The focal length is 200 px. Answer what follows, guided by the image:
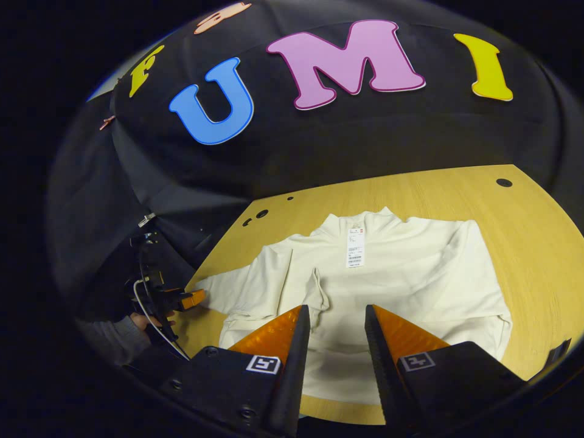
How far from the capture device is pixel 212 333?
354 mm

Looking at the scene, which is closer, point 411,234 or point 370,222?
point 411,234

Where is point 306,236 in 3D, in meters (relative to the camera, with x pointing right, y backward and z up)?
(0.036, -0.477, -0.050)

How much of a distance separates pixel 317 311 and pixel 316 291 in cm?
3.7

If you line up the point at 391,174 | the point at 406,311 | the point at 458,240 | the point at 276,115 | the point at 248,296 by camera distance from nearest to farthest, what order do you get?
the point at 406,311 → the point at 458,240 → the point at 248,296 → the point at 276,115 → the point at 391,174

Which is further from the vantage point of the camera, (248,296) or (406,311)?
(248,296)

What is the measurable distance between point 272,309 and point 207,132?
0.641 meters

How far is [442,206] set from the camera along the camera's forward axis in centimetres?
36.9

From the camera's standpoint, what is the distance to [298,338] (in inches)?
3.98

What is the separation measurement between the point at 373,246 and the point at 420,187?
28.4cm

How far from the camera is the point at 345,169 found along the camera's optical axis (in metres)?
0.608

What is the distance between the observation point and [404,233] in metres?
0.353

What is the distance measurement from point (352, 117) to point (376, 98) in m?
0.096

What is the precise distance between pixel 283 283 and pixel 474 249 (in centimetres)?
39.0

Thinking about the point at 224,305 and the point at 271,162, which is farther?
the point at 271,162

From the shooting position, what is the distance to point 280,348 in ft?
0.295

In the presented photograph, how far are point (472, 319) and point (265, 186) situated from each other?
754 millimetres

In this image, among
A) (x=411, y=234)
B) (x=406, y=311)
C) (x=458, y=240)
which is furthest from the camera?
(x=411, y=234)

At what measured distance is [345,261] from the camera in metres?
0.376

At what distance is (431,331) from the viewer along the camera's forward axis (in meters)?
0.170

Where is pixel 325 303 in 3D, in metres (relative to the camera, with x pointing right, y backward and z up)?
(0.047, -0.272, -0.148)

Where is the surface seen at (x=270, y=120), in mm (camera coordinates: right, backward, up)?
(-79, -514, 334)

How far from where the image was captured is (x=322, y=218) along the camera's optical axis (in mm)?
557
